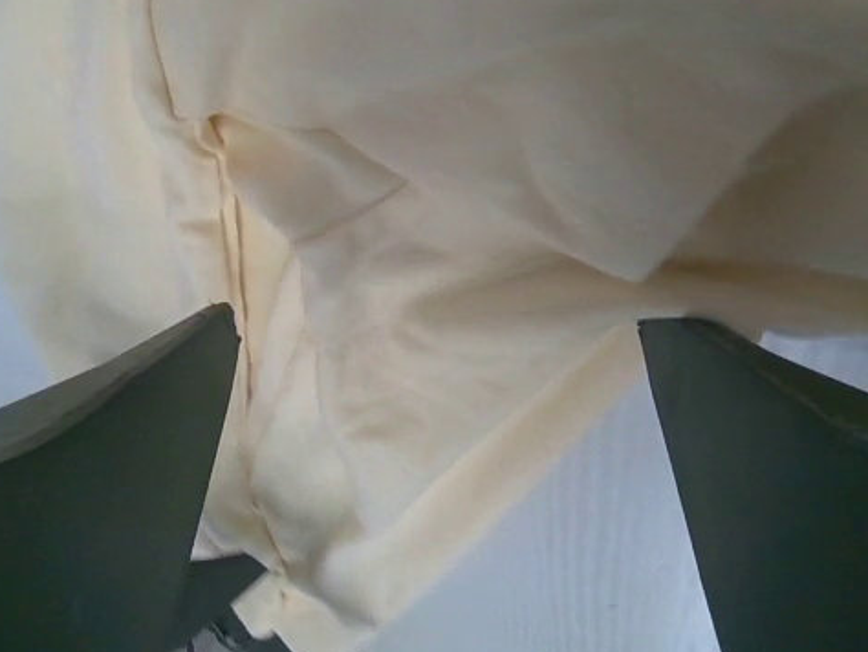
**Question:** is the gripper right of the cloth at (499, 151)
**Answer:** nope

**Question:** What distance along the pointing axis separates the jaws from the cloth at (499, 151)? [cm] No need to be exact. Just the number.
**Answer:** 2

